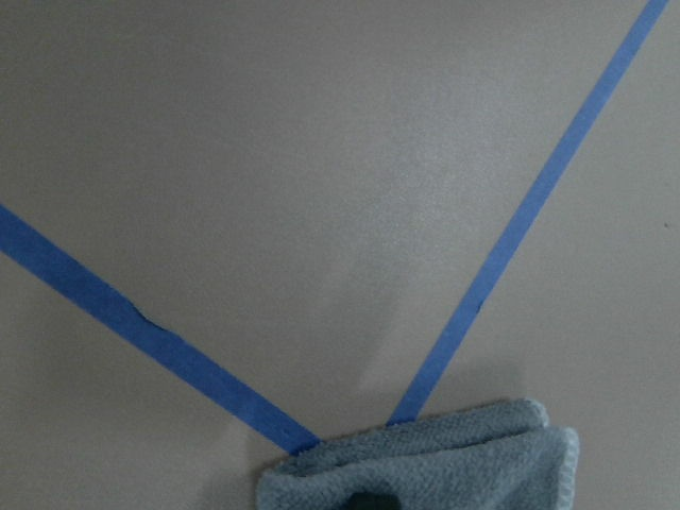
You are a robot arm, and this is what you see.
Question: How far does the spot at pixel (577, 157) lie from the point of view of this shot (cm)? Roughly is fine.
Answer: 23

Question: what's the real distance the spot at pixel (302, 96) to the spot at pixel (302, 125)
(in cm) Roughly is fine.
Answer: 1

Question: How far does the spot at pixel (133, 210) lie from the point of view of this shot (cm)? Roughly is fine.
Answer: 15

